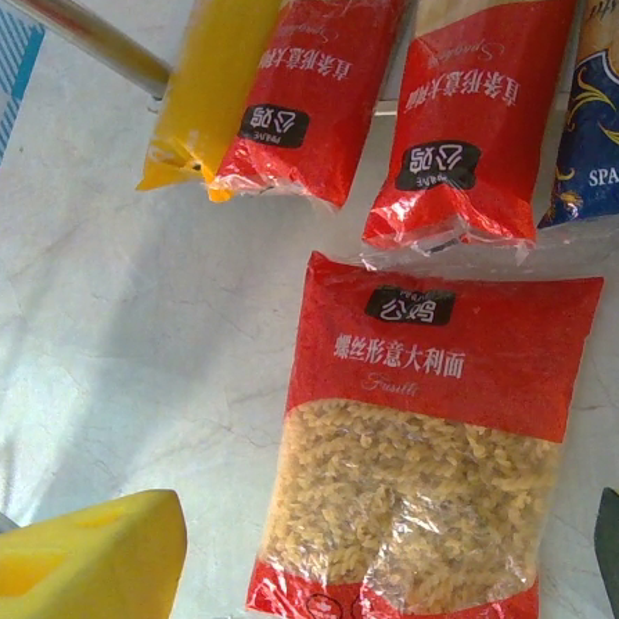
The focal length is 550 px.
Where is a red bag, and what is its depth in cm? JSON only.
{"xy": [434, 384], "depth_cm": 27.9}
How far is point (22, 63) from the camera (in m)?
0.66
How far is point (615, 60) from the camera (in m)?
0.22
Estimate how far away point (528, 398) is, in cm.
26.8
